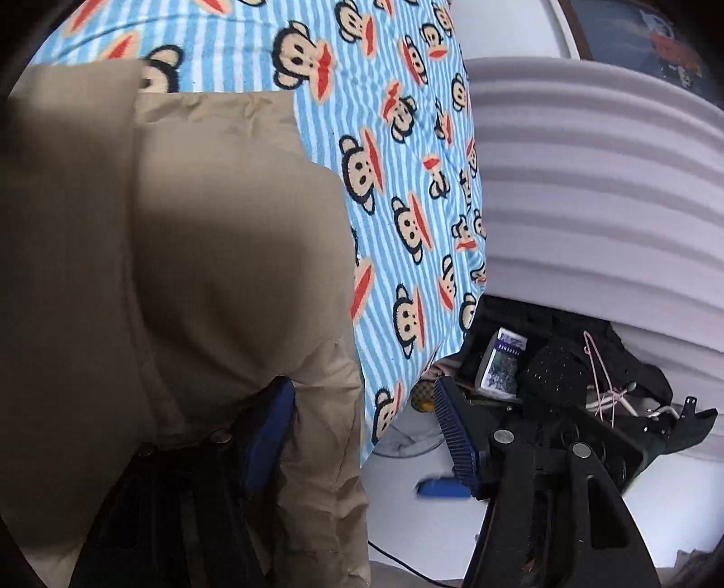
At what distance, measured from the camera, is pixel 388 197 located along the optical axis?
11.65 inches

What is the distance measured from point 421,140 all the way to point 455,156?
0.381ft

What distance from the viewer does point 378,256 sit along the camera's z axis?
297 millimetres

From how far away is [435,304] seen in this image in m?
0.404

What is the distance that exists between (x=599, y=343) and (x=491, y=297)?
428 mm

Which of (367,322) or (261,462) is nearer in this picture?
(261,462)

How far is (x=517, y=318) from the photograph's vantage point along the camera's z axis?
827 millimetres

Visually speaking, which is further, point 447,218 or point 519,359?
point 519,359

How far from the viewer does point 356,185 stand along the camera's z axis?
25.3cm

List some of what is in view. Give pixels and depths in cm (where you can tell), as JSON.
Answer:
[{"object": "jacket", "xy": [180, 271]}, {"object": "grey ribbed wall", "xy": [588, 203], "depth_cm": 56.9}]

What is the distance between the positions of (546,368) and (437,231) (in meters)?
0.575

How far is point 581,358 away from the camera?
0.676m

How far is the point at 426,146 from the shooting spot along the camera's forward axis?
13.37 inches

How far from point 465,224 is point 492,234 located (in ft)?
1.535

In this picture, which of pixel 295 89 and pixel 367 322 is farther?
pixel 367 322

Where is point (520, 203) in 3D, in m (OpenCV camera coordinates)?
(0.477, -0.325, 0.720)

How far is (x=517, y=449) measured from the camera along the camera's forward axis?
67mm

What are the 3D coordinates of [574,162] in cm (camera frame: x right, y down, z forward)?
(60.8, -42.6, 55.3)
